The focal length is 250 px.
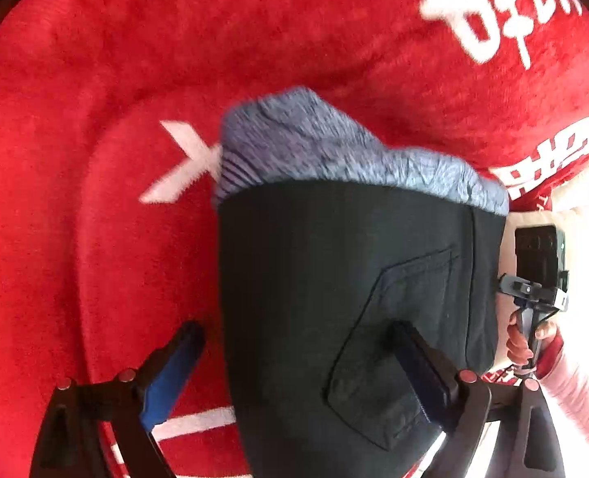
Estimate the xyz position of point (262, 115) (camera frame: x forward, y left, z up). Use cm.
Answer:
(9.4, 1.3, 5.1)

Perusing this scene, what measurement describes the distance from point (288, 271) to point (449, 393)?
0.240ft

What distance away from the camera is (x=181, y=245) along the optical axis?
133 mm

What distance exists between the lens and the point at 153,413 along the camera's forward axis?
62 millimetres

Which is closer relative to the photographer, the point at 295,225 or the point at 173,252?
the point at 295,225

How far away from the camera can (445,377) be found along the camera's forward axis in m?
0.068

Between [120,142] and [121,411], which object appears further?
[120,142]

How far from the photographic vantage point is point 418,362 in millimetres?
83

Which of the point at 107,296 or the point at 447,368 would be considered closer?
the point at 447,368

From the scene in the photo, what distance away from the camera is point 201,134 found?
0.458 ft

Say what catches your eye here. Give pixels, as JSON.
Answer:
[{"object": "grey-blue heathered waistband", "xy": [328, 150]}, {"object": "back pocket", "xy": [380, 366]}, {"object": "pants", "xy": [336, 285]}]

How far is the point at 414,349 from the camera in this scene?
0.290ft

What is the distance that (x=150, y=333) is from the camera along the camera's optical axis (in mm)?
119

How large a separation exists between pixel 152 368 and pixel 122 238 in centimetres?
7.7

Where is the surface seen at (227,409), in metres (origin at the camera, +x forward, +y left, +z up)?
(0.133, 0.045, -0.111)

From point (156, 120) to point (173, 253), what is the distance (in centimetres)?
8.2

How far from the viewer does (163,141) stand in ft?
0.423

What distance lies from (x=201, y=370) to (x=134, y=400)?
0.074 m
